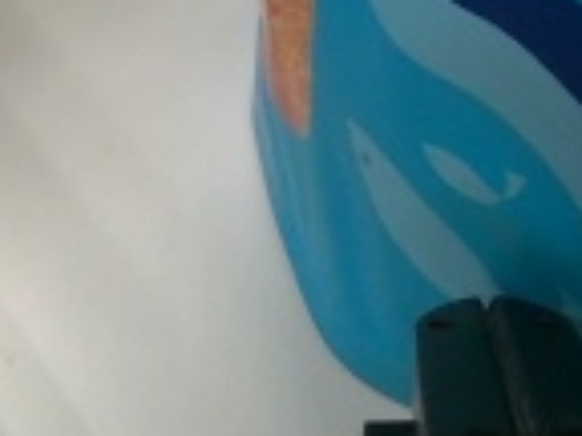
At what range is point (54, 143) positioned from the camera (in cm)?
17.7

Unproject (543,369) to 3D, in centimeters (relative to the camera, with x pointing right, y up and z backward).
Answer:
(2.4, -1.4, -7.9)

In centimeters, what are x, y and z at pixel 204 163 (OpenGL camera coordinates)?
(-1.6, 1.0, -17.5)

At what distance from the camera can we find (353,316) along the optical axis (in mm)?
134

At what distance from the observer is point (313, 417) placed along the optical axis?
0.15 m

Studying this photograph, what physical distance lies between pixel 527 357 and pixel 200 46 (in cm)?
12.6

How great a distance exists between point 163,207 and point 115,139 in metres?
0.02

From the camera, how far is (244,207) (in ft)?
0.56

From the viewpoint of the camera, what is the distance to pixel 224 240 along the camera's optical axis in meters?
0.17

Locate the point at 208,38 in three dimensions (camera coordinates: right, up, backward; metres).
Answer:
(-0.016, 0.037, -0.191)

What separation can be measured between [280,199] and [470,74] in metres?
0.07

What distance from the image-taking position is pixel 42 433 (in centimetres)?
14.7

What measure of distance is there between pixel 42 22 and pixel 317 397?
0.319ft

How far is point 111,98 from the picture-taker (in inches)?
7.18

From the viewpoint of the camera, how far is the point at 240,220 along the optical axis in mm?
169

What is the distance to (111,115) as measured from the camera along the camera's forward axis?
0.591ft
